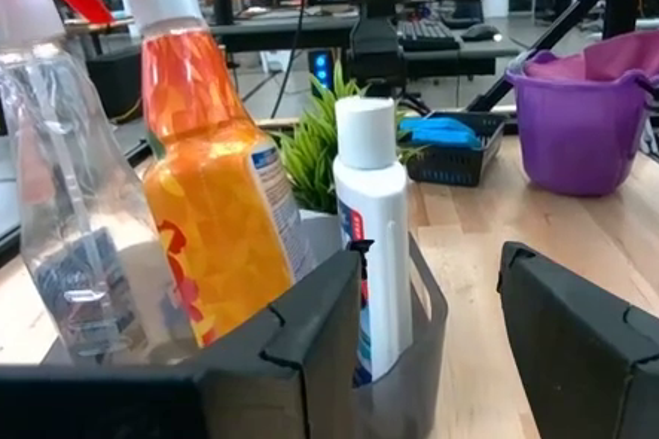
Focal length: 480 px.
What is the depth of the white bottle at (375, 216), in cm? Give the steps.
Physical span: about 13.0 cm
Edge pixels: (363, 99), (391, 368)
Span in the image = sqrt((391 - 363)^2 + (368 - 99)^2) = 270 px
Depth = focal length * physical span / span in the image = 480 * 13.0 / 270 = 23.1 cm
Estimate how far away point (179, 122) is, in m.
0.22
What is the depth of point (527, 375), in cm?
9.0
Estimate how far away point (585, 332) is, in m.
0.07
